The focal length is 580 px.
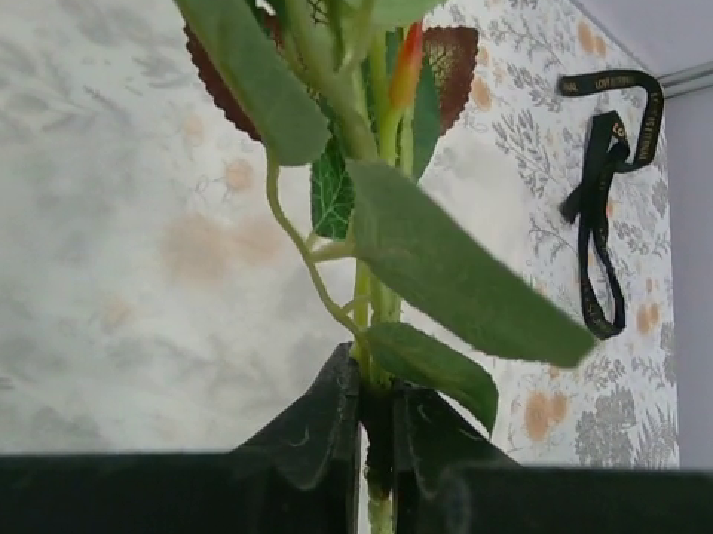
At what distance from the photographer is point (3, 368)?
0.252m

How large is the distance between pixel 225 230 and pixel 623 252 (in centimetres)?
54.5

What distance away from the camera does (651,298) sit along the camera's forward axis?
744 mm

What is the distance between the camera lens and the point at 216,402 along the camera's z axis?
0.317 m

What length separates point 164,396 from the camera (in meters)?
0.297

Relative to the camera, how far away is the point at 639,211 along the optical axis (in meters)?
0.744

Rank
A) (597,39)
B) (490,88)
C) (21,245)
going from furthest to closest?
(597,39)
(490,88)
(21,245)

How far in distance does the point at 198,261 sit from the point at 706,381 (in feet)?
2.502

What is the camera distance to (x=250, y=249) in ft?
1.120

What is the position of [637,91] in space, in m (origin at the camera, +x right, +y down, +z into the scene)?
(0.387, -0.242, 0.780)

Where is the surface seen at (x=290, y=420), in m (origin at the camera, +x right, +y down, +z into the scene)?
(-0.011, 0.025, 0.093)

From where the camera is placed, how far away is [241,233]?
0.339 meters

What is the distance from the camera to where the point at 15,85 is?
0.268m

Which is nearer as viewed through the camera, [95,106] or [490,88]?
[95,106]

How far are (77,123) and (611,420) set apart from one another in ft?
1.966

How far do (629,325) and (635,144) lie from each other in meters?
0.247

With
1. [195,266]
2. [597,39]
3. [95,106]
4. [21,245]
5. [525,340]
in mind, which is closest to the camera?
[525,340]

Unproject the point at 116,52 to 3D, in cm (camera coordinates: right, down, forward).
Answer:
(-12.2, -10.9, 30.1)

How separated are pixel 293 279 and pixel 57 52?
170 mm

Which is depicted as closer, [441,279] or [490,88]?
[441,279]

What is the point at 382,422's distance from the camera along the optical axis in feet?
0.362

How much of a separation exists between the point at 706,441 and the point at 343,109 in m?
0.884

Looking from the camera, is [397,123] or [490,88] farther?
[490,88]
